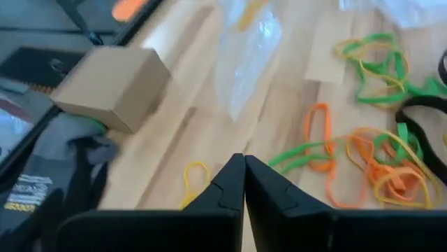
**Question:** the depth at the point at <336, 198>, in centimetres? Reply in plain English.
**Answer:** Roughly 19.6 cm from the viewpoint.

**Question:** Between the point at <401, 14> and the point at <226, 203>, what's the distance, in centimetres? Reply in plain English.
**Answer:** I'd say 37.4 cm.

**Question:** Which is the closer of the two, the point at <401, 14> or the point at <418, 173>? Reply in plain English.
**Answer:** I'd say the point at <418, 173>.

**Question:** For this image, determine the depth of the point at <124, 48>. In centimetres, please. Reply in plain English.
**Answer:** About 31.0 cm.

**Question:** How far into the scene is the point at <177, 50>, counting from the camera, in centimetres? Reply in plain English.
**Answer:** Approximately 36.8 cm.

